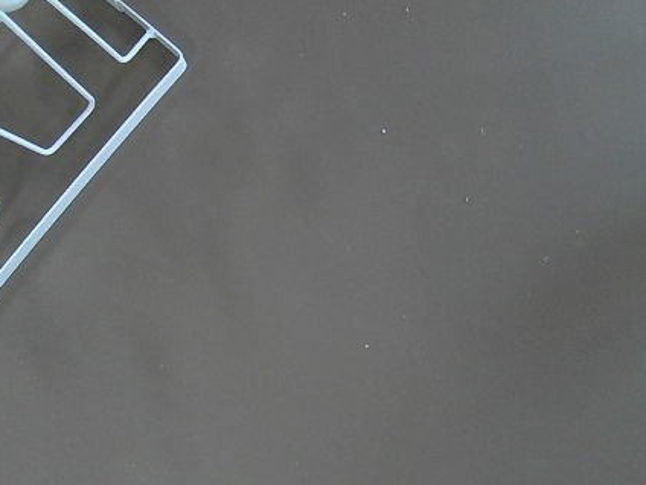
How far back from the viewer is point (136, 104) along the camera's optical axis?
0.46 metres

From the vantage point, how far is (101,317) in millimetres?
436

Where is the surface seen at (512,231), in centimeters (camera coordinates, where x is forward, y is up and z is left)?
(44.6, 0.7, -11.8)

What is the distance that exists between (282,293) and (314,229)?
4.5 cm

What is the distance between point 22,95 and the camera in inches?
17.96

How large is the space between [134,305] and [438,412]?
0.652 ft

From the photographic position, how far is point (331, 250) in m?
0.44

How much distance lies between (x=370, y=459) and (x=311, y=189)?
17.1 centimetres

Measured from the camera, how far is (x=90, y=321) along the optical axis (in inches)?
17.17

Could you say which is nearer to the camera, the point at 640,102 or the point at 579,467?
the point at 579,467

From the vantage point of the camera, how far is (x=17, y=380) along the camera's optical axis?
430mm

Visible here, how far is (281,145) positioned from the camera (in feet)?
1.49

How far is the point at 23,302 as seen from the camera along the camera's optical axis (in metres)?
0.44

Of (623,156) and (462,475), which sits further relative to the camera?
(623,156)

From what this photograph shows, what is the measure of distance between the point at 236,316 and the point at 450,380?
0.14 m

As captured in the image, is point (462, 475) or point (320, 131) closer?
point (462, 475)

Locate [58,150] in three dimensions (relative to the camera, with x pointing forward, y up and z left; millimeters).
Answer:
(451, 58, 167)

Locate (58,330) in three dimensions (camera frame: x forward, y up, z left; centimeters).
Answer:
(43.5, -5.4, 16.4)

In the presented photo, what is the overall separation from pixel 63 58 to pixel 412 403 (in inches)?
12.21

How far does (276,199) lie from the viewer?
44.8 centimetres
